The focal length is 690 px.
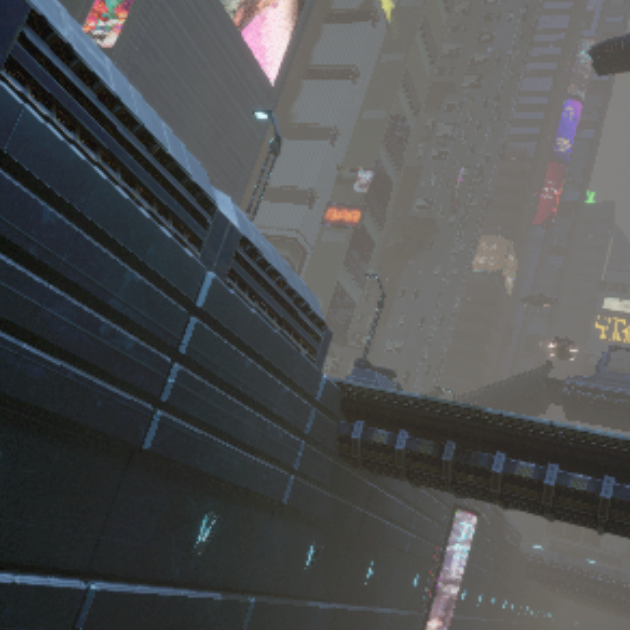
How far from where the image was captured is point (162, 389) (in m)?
12.7

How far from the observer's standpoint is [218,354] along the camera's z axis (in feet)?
45.8

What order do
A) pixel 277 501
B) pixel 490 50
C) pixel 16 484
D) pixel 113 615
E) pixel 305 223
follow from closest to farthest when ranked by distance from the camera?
pixel 16 484, pixel 113 615, pixel 277 501, pixel 305 223, pixel 490 50

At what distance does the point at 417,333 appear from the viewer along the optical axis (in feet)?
231

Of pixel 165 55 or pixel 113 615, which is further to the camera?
pixel 165 55

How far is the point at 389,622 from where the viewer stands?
87.6 feet

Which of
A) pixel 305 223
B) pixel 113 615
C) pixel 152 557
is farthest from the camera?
pixel 305 223

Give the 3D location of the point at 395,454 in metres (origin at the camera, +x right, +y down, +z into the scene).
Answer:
(2.24, 3.86, 18.48)

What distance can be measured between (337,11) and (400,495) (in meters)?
51.1

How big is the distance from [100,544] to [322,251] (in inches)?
1844

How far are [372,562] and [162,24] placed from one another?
2155 centimetres

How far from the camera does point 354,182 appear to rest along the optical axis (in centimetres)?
5860

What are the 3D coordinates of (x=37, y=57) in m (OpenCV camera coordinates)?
(-3.86, -3.56, 10.32)

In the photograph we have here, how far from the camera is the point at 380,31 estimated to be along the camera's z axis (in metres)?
63.8

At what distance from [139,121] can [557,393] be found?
38.0m

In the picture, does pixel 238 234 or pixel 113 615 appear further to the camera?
pixel 238 234

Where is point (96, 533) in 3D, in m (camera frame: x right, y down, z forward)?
(-3.75, 3.82, 11.79)

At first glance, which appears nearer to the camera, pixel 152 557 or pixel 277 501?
pixel 152 557

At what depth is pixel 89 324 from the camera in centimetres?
1085

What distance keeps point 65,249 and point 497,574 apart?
154 ft

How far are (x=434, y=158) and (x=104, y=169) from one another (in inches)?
2650

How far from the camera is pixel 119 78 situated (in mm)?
12084

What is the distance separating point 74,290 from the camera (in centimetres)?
1062
